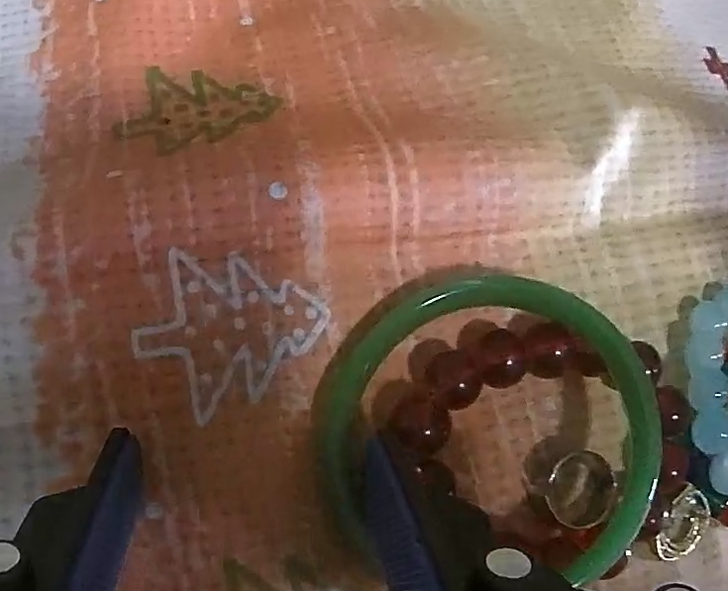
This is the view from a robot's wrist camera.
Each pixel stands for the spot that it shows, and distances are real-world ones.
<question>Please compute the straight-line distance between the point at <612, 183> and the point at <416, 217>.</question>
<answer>0.060 m</answer>
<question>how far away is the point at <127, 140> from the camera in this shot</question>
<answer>0.136 m</answer>
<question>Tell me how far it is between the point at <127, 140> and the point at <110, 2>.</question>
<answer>0.052 m</answer>
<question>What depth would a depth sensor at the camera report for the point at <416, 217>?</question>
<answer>0.138 m</answer>
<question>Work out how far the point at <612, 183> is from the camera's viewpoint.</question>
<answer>0.154 m</answer>
